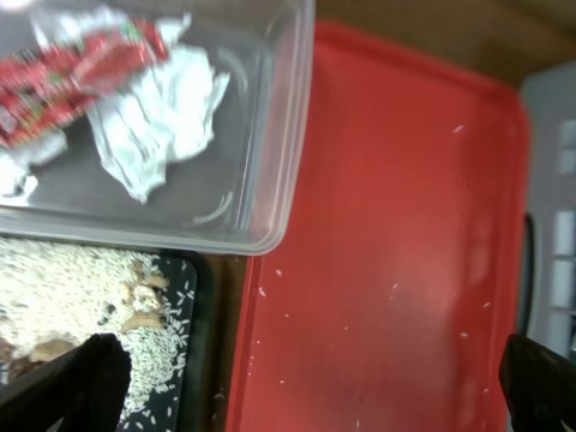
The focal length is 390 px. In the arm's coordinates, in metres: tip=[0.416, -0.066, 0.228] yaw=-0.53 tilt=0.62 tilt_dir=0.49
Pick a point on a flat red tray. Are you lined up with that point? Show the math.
Flat red tray: at (397, 264)
Spot straight below the gripper: (210, 273)
Offset right in the image: about 0.179 m
Offset up in the image: about 0.005 m
Image right, in the arm's axes = (cos(yaw), sin(yaw)) = (cos(-0.53), sin(-0.53)) = (0.863, -0.506)
Image up, in the arm's axes = (-sin(yaw), cos(yaw)) = (0.506, 0.863)
Move = offset right * image right + offset up * image up = 0.179 * (0.863, -0.506) + 0.005 * (0.506, 0.863) = (0.157, -0.086) m
Target = tip + move = (0.416, -0.066) + (0.157, -0.086) = (0.573, -0.152) m
Distance to move = sqrt(0.157^2 + (-0.086)^2) = 0.179 m
Lined up (within 0.02 m)? 0.179 >= 0.02, so no
